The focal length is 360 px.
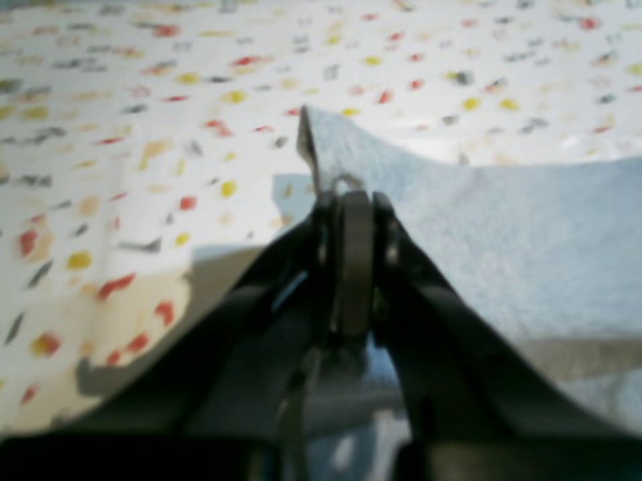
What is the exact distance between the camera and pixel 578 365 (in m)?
0.156

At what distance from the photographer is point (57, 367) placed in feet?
0.634

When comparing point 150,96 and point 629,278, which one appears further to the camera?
point 150,96

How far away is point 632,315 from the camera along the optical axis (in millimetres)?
161

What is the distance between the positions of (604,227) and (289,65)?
21.9cm

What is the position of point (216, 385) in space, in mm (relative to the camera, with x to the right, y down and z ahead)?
(-16, 23, 58)

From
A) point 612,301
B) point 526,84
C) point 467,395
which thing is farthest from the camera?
point 526,84

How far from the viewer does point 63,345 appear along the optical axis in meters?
0.197

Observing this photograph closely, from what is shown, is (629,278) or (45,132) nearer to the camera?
(629,278)

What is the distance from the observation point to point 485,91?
0.230 meters

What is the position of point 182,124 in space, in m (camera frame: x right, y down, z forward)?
(-0.089, -0.076, 0.245)

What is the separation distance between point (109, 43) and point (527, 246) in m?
0.319

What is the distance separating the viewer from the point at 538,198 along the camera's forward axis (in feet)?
0.621

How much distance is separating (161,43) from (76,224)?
5.80 inches

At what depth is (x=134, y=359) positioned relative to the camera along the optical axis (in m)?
0.191

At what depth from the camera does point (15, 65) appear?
0.282 meters

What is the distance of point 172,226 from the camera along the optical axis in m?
0.218

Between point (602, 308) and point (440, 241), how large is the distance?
83 millimetres

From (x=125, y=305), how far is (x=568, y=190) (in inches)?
9.84

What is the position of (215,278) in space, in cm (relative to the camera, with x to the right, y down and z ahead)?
(-5.7, 2.1, 20.3)

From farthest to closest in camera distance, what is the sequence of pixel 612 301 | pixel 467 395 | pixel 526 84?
pixel 526 84 > pixel 612 301 > pixel 467 395

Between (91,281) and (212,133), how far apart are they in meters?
0.112

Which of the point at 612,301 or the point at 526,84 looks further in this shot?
the point at 526,84
